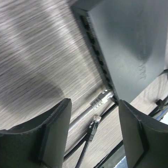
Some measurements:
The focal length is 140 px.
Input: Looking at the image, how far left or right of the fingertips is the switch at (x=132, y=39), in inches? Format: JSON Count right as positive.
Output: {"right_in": 1.5}
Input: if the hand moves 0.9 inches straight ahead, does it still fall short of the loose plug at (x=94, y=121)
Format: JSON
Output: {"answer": false}
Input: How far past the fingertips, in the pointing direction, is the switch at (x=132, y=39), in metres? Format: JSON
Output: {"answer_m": 0.042}
